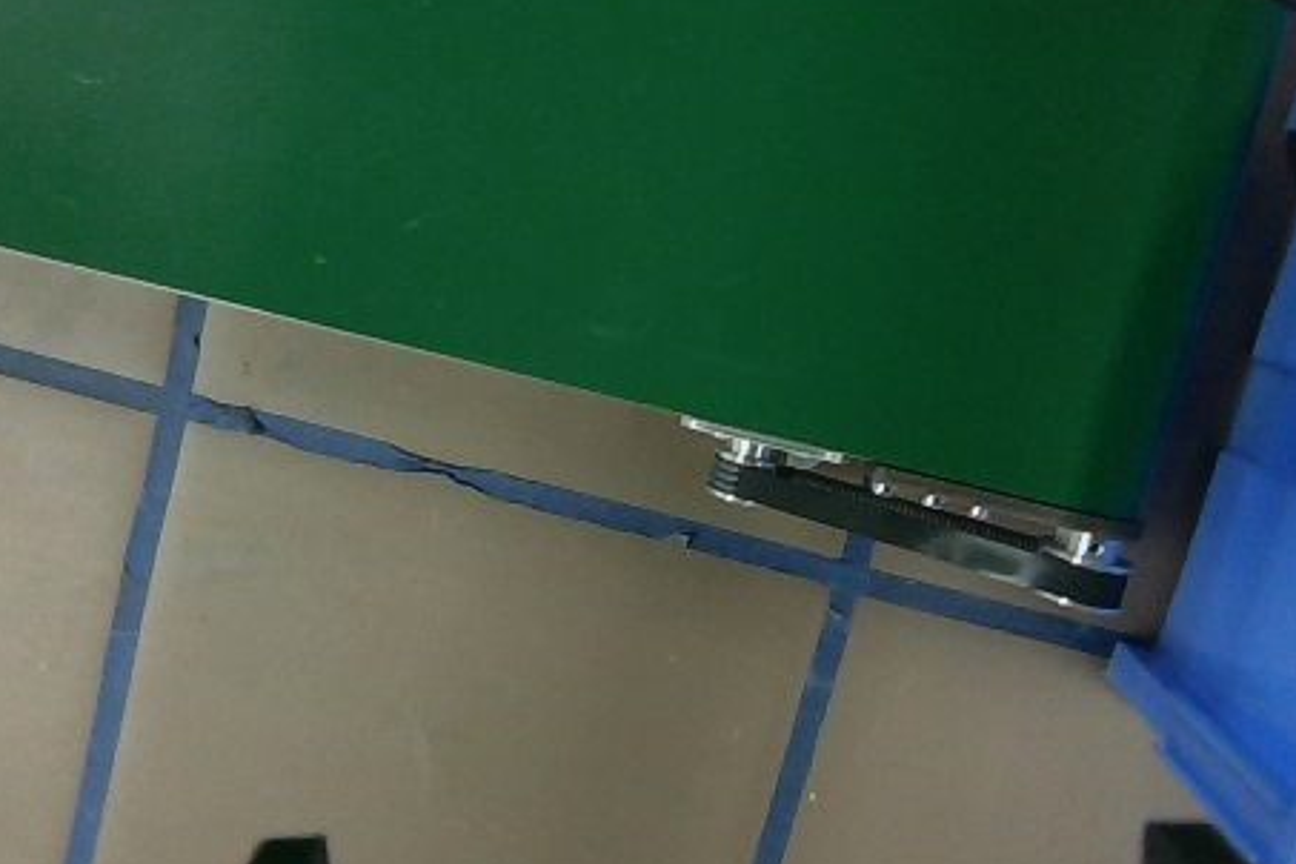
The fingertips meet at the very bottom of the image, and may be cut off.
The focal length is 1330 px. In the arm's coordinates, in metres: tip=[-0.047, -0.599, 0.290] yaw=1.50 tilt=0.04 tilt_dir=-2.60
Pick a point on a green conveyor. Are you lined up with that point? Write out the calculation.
Green conveyor: pixel (665, 127)
Where the gripper would land: (689, 480)
Error right in the image ≈ -0.005 m
Error up in the image ≈ 0.111 m
Image right, in the arm's axes = (cos(yaw), sin(yaw)) = (cos(1.50), sin(1.50)) = (0.071, 0.997)
Image up, in the arm's axes = (-sin(yaw), cos(yaw)) = (-0.997, 0.071)
Move = error right × image right + error up × image up = -0.005 × (0.071, 0.997) + 0.111 × (-0.997, 0.071) = (-0.111, 0.003) m
Target = tip + move = (-0.047, -0.599) + (-0.111, 0.003) = (-0.158, -0.596) m
Distance to move = √((-0.111)² + 0.003²) = 0.111 m
Lined up (within 0.02 m)? 0.111 ≥ 0.02, so no
